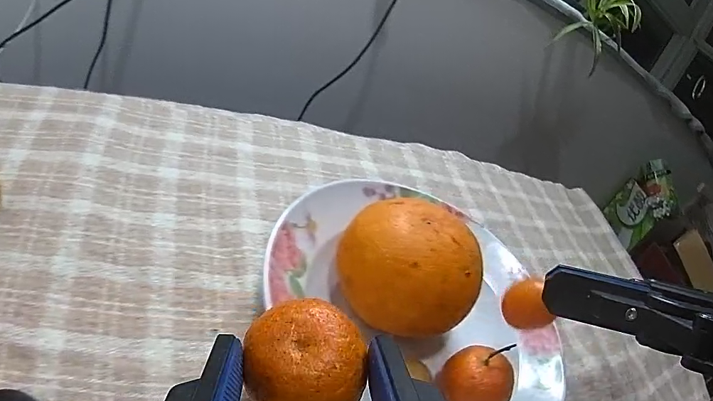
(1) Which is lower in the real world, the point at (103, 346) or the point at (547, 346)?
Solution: The point at (103, 346) is lower.
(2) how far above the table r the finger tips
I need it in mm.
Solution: The drop is 64 millimeters.
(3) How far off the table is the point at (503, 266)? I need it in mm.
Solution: Its height is 28 millimeters.
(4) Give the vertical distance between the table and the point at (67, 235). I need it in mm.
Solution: Its height is 0 millimeters.
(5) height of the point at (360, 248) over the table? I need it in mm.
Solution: It's 45 millimeters up.
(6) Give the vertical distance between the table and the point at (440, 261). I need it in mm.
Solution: It's 60 millimeters up.
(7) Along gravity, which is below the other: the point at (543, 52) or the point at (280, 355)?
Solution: It's the point at (280, 355).
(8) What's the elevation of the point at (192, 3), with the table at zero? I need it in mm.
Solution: Its height is 29 millimeters.
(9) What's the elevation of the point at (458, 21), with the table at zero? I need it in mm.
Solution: It's 100 millimeters up.
